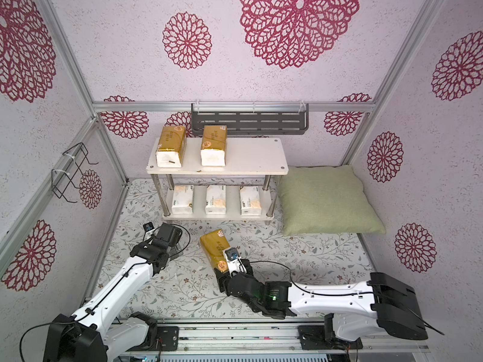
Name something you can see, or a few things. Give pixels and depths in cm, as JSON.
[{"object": "aluminium base rail", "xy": [259, 334], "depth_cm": 77.2}, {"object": "white two-tier shelf", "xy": [241, 189], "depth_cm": 103.9}, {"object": "green cushion", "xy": [332, 199], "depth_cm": 97.4}]
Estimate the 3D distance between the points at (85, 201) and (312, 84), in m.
1.05
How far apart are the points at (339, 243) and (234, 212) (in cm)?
48.1
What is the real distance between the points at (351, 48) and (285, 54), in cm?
23.3
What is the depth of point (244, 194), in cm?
102.5
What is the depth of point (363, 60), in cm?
84.1
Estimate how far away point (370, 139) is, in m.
1.02
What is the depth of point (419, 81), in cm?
76.7
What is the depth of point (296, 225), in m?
0.94
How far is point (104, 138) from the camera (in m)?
1.04
